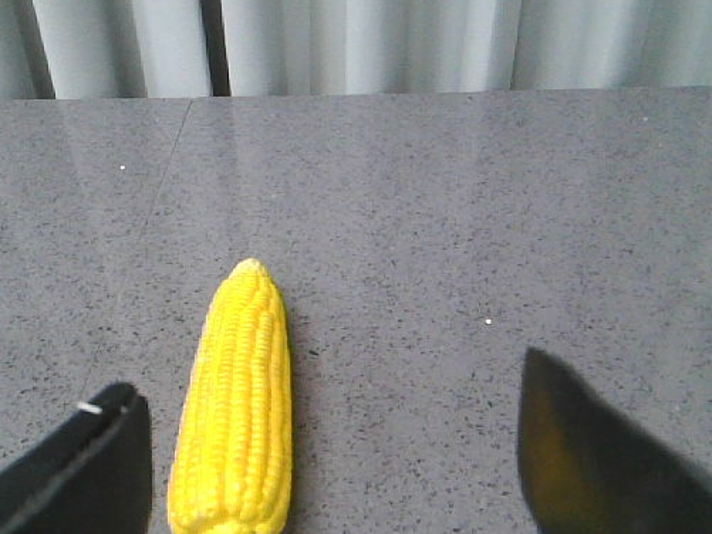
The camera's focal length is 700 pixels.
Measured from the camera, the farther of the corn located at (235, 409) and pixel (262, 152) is pixel (262, 152).
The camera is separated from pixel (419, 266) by 462 mm.
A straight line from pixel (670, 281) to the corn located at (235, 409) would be 294 mm long.
